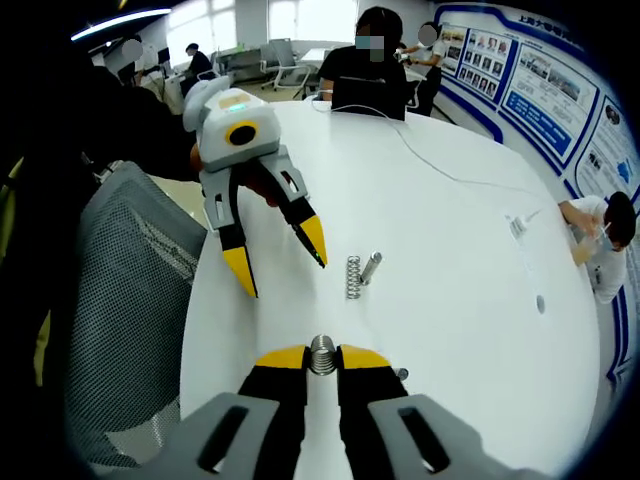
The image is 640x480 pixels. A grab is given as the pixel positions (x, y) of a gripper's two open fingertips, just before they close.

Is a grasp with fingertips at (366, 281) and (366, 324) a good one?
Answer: No

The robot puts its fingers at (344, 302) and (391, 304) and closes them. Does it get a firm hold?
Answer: No

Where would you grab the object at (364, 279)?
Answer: [[347, 265], [390, 270]]

